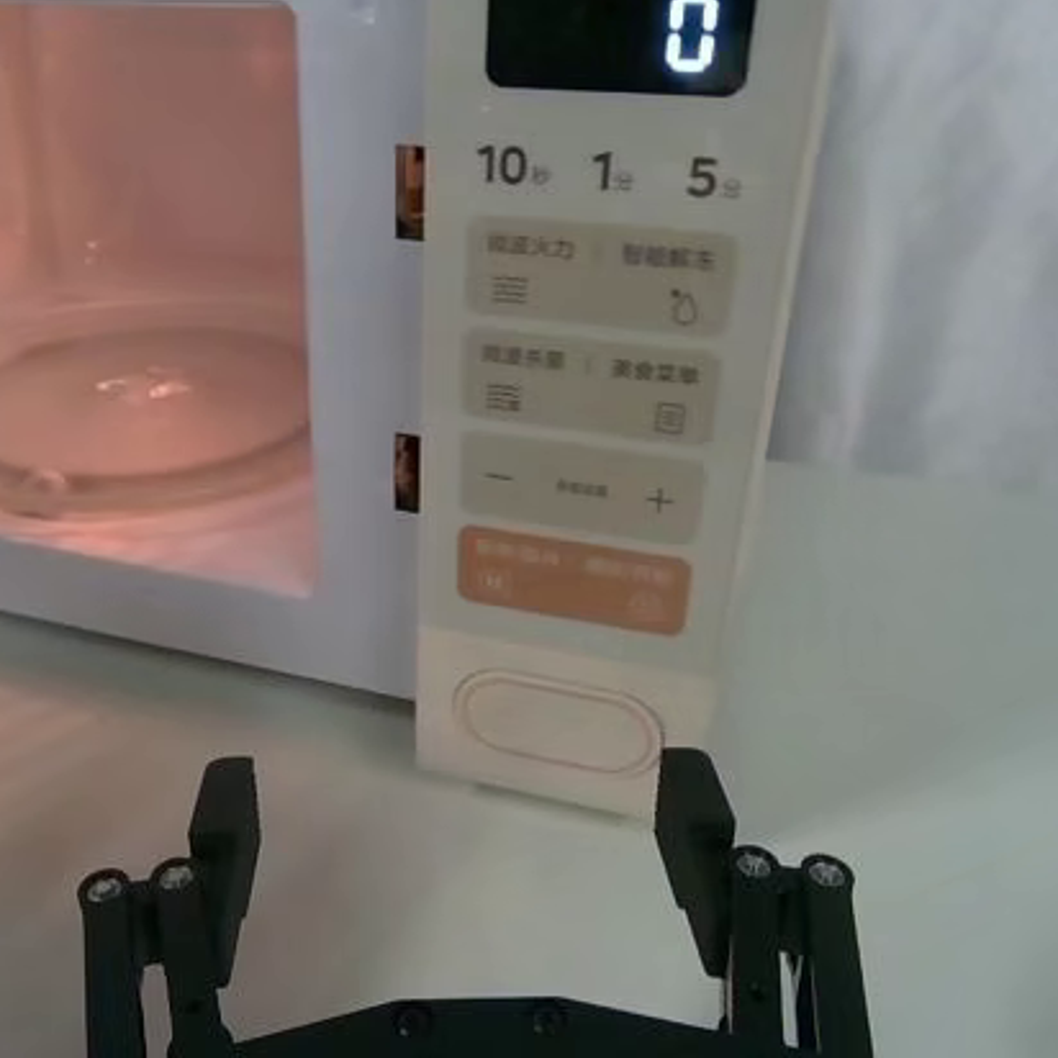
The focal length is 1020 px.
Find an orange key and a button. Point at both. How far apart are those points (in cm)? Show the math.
Orange key: at (579, 581), depth ≈ 25.5 cm
Button: at (558, 720), depth ≈ 27.6 cm
Difference in the image plane ≈ 4.1 cm
Depth difference = 27.6 - 25.5 = 2.1 cm
Total distance = √(difference in the image plane² + depth difference²) = √(4.1² + 2.1²) = 4.6 cm
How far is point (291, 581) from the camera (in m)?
0.327
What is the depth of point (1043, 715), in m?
0.345
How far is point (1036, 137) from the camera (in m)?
0.506
